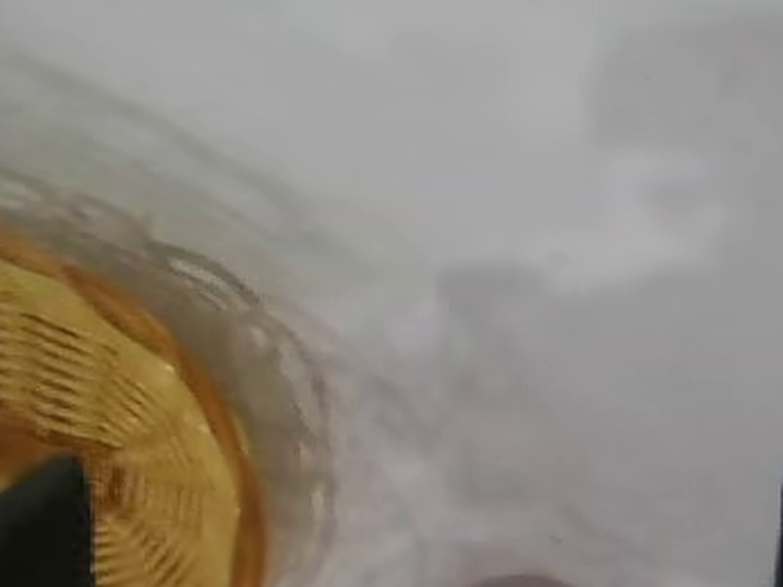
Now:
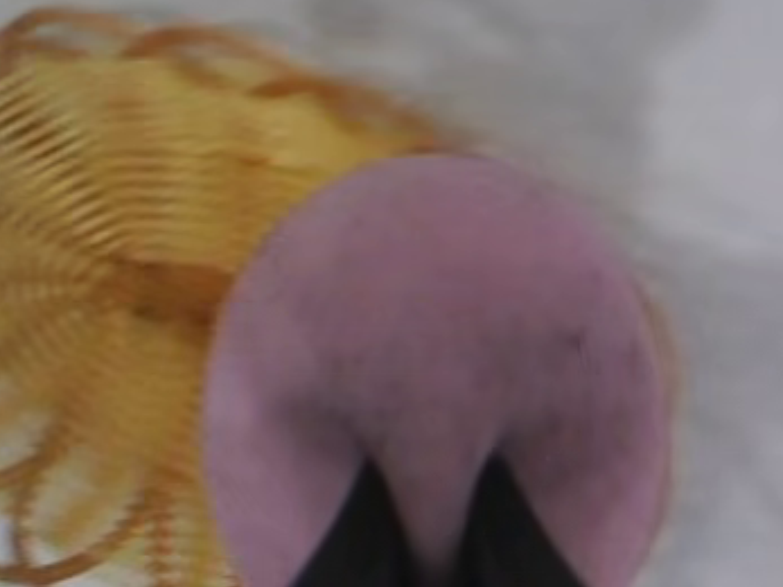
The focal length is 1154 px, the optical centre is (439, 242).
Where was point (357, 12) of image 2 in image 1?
[70, 161]
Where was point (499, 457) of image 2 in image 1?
moved
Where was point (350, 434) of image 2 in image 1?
moved
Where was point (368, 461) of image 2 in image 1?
moved
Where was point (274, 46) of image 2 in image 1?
[7, 196]
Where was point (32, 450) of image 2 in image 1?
out of view
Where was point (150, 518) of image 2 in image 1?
out of view
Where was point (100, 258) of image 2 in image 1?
out of view
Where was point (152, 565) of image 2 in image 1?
out of view
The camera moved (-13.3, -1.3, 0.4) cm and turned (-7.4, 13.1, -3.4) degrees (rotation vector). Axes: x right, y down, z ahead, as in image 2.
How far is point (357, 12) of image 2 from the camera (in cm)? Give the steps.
In image 1: (70, 161)
Lens distortion: small
Without the rotation = (70, 161) rotated by (7.4, -13.1, 3.4) degrees = (-250, -42)
Disparity in x = -250 - 357 = -607 px
Pixels from centre = -250 - 439 = -689 px
Depth = (focal length · move right - pixels from centre · move ahead) / disparity = (1154 · (-13.3) - (-689) · 0.4) / (-607) = (-15348.2 - (-275.6)) / (-607) = -15072.6 / (-607) = 24.8 cm
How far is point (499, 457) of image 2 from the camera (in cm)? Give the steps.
In image 1: it moved, so can't triangulate
Depth ≈ 11.4 cm
